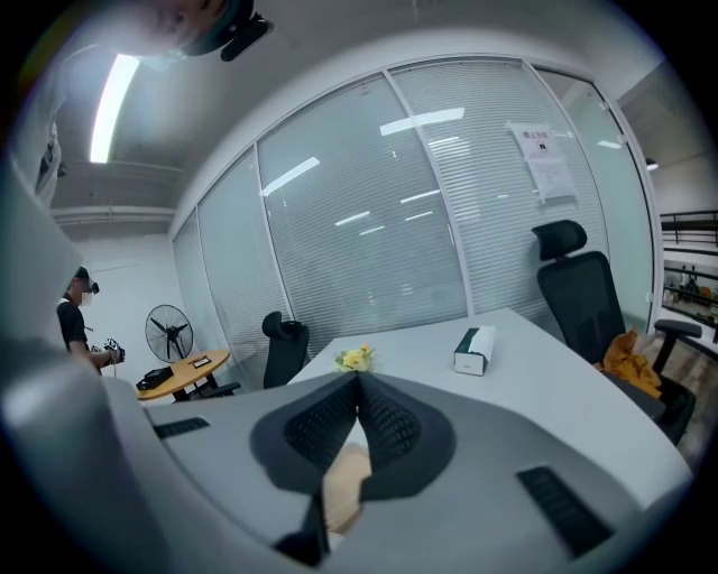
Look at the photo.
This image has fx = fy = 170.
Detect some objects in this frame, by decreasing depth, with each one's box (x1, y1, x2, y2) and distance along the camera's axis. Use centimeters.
- black mesh office chair: [263, 312, 310, 389]; 95.8 cm
- yellow flower bunch: [334, 344, 374, 372]; 56.3 cm
- green and white tissue box: [454, 325, 496, 376]; 39.1 cm

